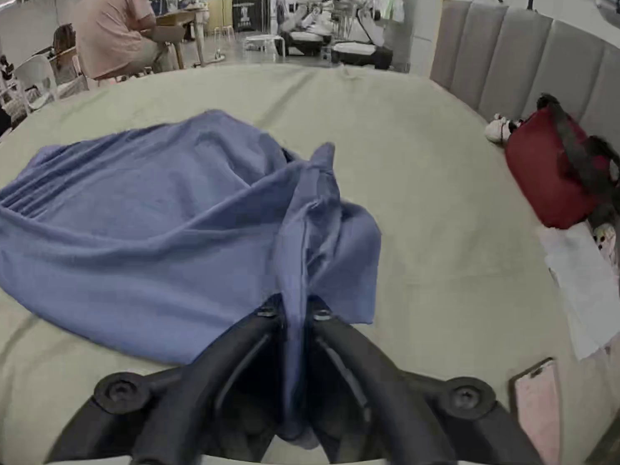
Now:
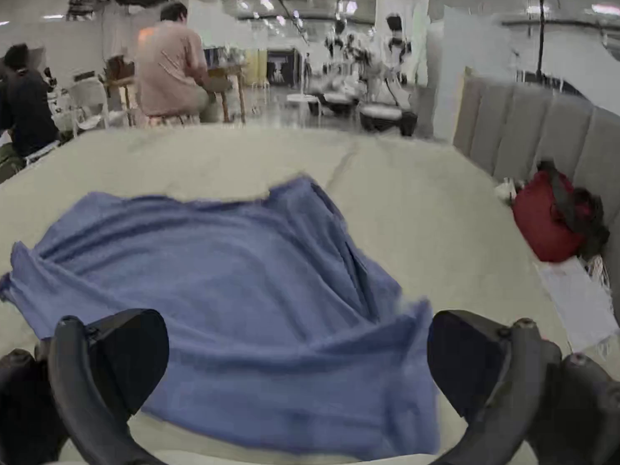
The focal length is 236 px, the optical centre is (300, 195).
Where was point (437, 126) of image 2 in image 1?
[414, 62]
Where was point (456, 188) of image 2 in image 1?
[433, 124]
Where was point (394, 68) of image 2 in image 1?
[366, 3]
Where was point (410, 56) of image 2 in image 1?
out of view
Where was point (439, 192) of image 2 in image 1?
[410, 128]
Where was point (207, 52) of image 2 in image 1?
[154, 1]
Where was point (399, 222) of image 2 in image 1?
[348, 169]
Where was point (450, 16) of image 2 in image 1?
out of view
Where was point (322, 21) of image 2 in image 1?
out of view
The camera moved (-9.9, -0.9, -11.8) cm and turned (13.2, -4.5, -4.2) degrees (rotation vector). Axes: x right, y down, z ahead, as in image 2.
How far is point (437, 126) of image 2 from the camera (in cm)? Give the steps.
Match in image 1: (414, 62)
Lens distortion: too large to triangulate
Depth by eye: about 264.1 cm
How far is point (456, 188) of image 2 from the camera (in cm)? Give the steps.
Match in image 1: (433, 124)
Lens distortion: too large to triangulate
Depth by eye: about 56.2 cm
